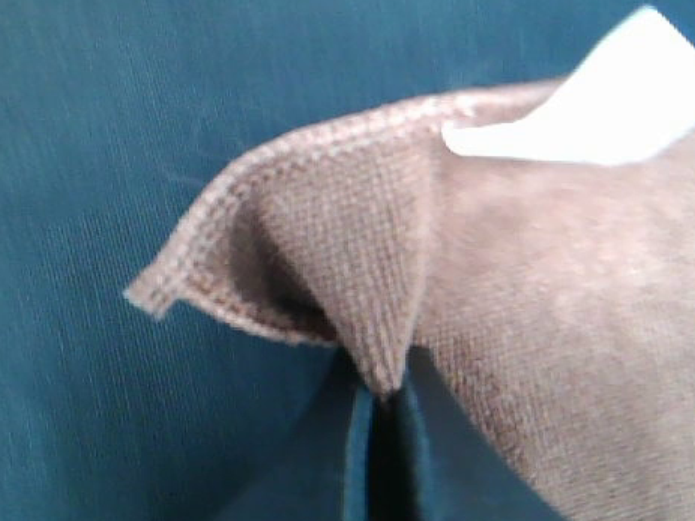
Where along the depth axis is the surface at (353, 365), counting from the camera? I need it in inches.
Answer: around 4.3 inches
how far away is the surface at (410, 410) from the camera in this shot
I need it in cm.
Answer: around 9.6 centimetres
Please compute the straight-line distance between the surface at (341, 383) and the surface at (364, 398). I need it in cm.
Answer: around 0.4 centimetres
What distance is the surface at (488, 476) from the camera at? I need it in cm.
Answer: around 8.1 centimetres
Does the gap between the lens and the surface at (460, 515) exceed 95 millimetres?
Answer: no
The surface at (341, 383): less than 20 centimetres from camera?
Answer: yes
